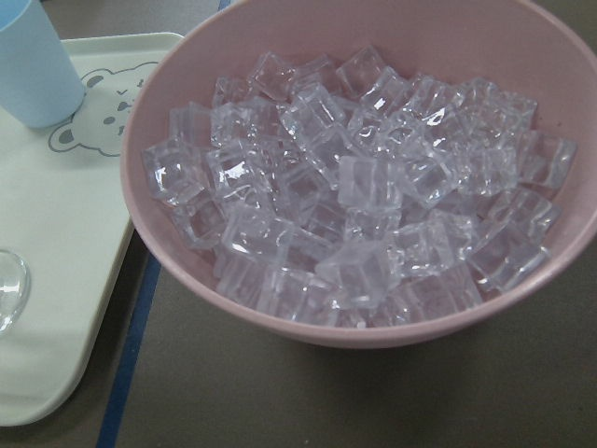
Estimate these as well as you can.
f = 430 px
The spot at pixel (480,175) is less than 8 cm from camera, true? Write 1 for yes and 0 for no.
0
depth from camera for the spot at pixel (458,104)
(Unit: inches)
I'd estimate 8.9 in.
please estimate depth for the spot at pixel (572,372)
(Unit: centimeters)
I'd estimate 20.3 cm.
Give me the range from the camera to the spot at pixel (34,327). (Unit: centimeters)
25.5 cm from the camera.
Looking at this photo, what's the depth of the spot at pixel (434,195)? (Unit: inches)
Depth: 7.6 in.
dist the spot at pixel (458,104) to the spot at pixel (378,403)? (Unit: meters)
Just about 0.157 m.
